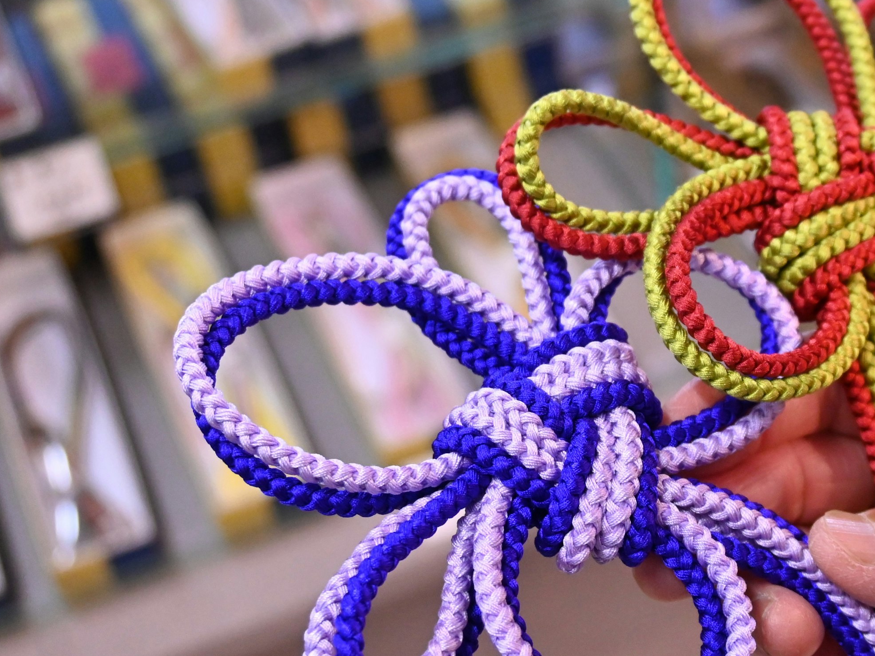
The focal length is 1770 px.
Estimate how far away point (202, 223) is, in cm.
89.1
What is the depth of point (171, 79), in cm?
82.7
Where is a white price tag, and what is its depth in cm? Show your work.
Location: (56, 190)
Edges: (0, 202), (112, 176)
Size in pixels = √((112 - 0)² + (202 - 176)²) = 115 px
Real size ≈ 5.1 cm
Distance from the camera = focal length · real size / size in pixels = 1770 · 5.1 / 115 = 78.5 cm
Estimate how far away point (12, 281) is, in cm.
86.3
